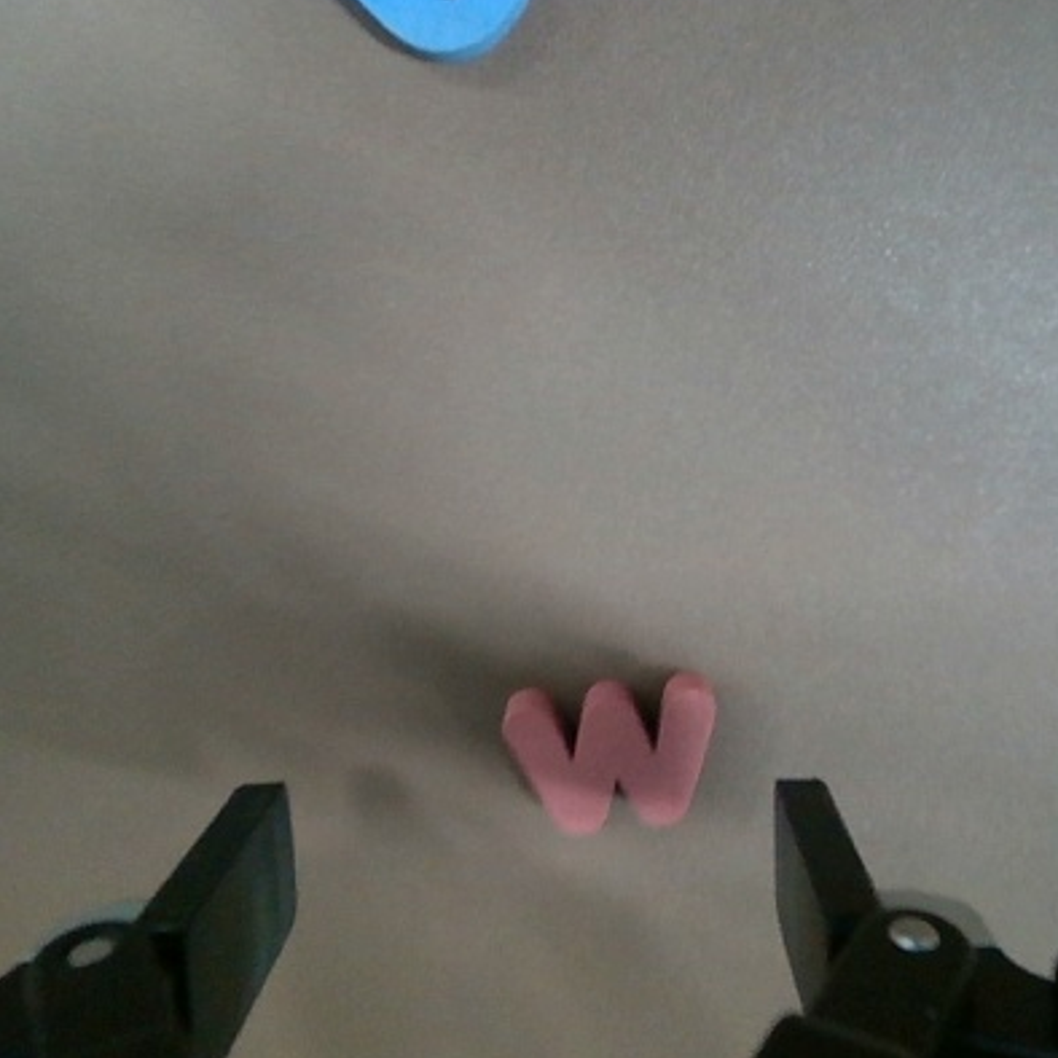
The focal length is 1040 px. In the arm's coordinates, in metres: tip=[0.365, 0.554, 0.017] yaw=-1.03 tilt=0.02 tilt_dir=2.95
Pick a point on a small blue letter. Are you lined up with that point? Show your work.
Small blue letter: at (449, 1)
Spot straight below the gripper: (539, 769)
Gap right in the picture ≈ -0.012 m
Gap up in the picture ≈ 0.126 m
Picture right, in the arm's axes = (cos(yaw), sin(yaw)) = (cos(-1.03), sin(-1.03)) = (0.515, -0.857)
Picture up, in the arm's axes = (-sin(yaw), cos(yaw)) = (0.857, 0.515)
Move = gap right * picture right + gap up * picture up = -0.012 * (0.515, -0.857) + 0.126 * (0.857, 0.515) = (0.102, 0.075) m
Target = tip + move = (0.365, 0.554) + (0.102, 0.075) = (0.467, 0.629) m
Distance to move = sqrt(0.102^2 + 0.075^2) = 0.127 m
Lined up (within 0.02 m)? 0.127 >= 0.02, so no
